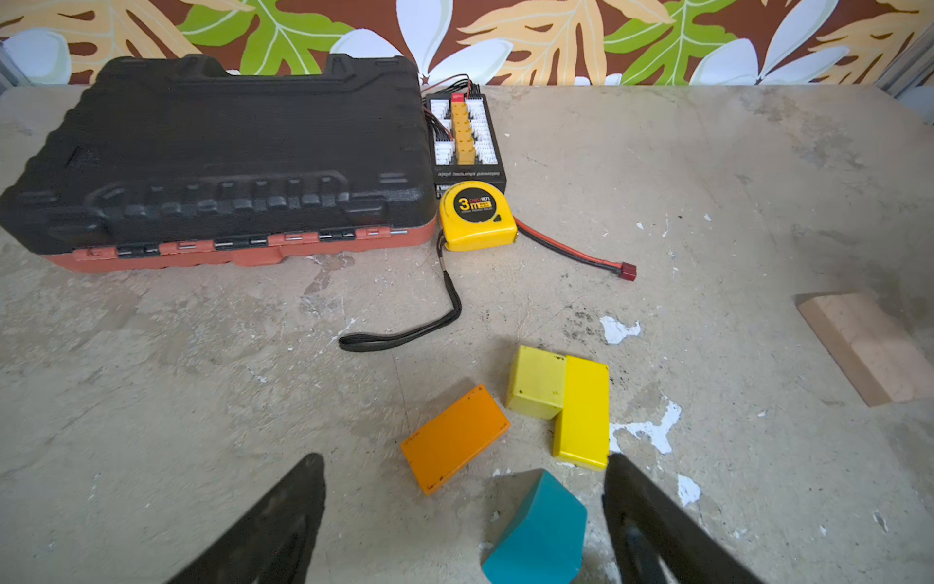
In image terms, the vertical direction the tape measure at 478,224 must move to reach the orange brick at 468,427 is down.
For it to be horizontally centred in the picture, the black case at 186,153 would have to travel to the right.
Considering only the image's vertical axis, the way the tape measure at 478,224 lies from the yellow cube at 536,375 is up.
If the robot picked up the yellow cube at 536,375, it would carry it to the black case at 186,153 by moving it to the left in the frame.
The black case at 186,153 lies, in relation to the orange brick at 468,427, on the left side of it in the image.
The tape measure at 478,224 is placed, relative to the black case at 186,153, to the right in this shot.
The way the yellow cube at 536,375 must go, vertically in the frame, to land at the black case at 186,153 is up.
